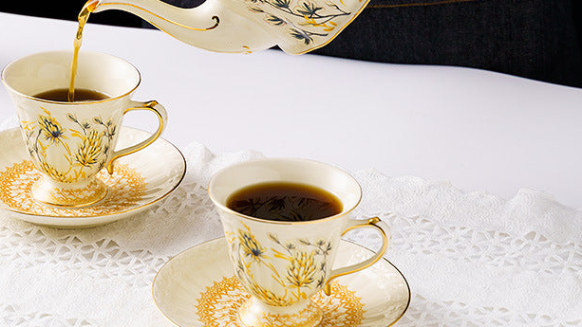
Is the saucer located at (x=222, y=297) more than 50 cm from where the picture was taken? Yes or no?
yes
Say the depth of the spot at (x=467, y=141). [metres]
1.168 m
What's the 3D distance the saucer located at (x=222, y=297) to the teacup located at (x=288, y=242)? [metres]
0.073 m
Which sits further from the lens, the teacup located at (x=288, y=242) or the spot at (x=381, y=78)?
the spot at (x=381, y=78)
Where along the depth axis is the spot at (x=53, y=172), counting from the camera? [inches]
41.8 in
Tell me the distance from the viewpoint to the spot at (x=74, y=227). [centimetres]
104.9 cm
